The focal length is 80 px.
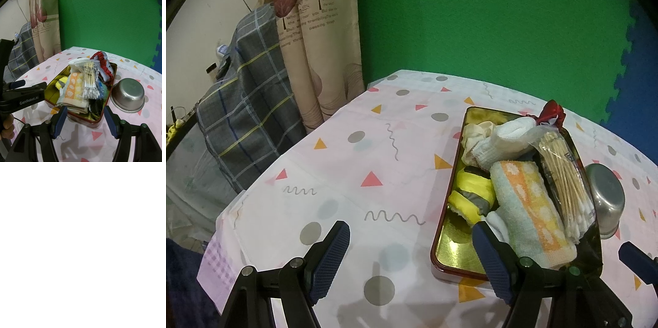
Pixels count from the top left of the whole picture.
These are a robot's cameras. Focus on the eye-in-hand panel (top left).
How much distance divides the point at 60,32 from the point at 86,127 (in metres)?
0.821

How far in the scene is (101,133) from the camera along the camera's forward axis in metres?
0.146

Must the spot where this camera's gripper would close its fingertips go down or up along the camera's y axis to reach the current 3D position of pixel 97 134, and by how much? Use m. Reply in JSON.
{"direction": "down", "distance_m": 0.082}

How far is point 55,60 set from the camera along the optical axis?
1.522 ft

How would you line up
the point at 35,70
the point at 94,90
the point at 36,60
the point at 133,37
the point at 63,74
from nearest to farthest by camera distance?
the point at 94,90 → the point at 63,74 → the point at 133,37 → the point at 35,70 → the point at 36,60

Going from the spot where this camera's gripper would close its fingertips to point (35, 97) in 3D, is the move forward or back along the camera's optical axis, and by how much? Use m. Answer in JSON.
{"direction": "back", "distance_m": 0.020}

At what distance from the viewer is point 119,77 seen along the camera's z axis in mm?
285

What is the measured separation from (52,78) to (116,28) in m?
0.450

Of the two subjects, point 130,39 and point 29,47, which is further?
point 29,47

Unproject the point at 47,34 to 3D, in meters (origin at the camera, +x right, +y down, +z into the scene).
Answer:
(-0.256, -0.353, 0.458)

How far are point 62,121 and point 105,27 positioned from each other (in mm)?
522

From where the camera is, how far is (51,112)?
8.07 inches

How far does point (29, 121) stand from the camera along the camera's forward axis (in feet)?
0.595

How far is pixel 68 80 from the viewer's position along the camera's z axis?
0.721ft

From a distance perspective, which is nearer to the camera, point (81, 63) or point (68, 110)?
point (68, 110)

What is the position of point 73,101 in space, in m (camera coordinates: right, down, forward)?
(-0.015, 0.043, 0.158)

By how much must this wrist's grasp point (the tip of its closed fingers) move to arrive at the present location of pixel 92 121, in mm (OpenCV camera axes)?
(14, 33, 5)

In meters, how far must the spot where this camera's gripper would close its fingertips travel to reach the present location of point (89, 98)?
0.044

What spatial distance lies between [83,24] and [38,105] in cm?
57.9

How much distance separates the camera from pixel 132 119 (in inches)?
6.08

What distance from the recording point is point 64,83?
9.49 inches

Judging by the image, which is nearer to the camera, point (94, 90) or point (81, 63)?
point (94, 90)

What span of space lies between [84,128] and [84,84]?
10.9cm

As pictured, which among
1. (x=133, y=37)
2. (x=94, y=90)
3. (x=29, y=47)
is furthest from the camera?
(x=29, y=47)

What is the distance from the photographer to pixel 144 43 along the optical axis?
27.5 cm

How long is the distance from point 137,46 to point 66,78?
16.50 inches

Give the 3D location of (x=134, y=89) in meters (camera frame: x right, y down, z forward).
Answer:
(0.153, 0.021, 0.181)
